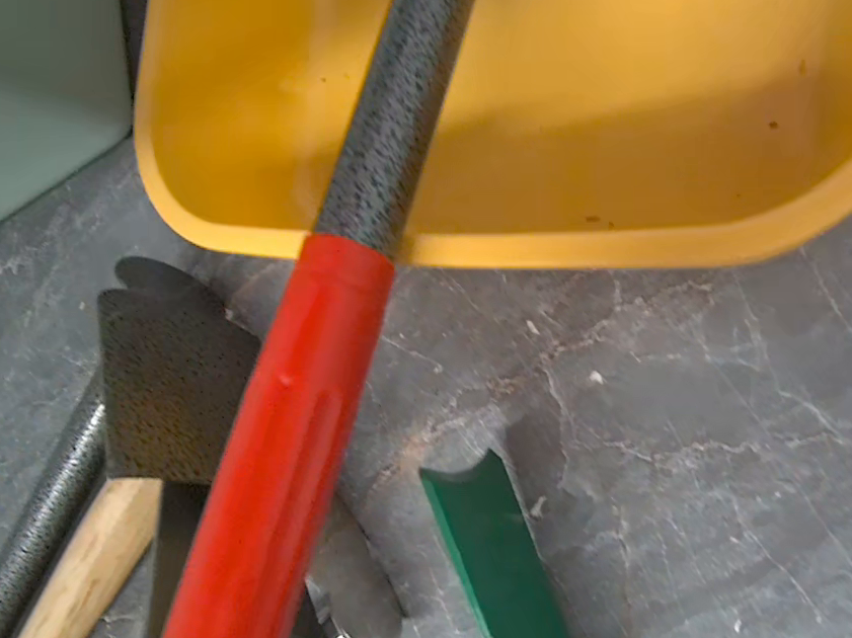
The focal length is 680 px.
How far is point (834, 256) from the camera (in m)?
0.212
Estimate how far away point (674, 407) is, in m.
0.226
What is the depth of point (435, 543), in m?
0.257
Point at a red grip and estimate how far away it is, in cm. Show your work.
Location: (228, 626)
Endpoints: (218, 473), (325, 507)
Size in the image = √((325 − 218)² + (507 − 473)²) = 112 px
Physical size ≈ 2.5 cm
Distance = focal length × physical size / size in the image = 680 × 2.5 / 112 = 15.2 cm
